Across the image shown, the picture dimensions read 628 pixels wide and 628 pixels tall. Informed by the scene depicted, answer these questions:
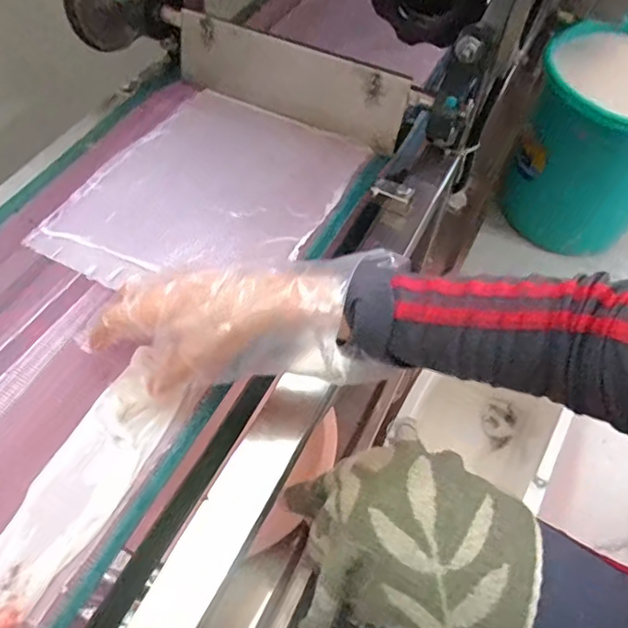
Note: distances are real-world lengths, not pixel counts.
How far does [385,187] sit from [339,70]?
0.13 metres

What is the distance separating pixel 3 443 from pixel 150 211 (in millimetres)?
349

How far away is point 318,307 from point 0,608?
0.26 m

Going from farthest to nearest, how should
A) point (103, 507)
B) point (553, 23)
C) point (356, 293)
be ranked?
point (553, 23), point (103, 507), point (356, 293)

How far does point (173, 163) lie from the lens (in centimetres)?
54.0

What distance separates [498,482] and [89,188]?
762 mm

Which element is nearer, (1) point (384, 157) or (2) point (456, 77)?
(2) point (456, 77)

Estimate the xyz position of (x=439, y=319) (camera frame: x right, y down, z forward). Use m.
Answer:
(0.079, 0.004, 0.340)

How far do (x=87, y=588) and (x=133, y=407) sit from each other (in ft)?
0.39

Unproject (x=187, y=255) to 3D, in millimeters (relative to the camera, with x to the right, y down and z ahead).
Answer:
(-112, -52, 481)

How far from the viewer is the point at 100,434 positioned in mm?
399

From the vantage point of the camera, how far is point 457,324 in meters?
0.34

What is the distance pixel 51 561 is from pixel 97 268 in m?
0.24

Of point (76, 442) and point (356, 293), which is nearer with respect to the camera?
point (356, 293)

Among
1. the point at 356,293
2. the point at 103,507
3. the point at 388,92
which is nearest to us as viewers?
the point at 356,293

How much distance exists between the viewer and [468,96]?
515 mm

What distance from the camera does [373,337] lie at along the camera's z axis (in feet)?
1.17

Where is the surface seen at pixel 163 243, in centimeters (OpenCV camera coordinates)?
(-13.6, -6.3, 48.8)

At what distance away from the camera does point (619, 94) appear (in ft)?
3.99

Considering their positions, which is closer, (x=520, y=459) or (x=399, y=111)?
(x=399, y=111)

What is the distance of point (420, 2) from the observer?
29.3 centimetres

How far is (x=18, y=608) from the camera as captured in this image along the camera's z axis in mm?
323

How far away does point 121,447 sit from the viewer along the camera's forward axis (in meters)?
0.39
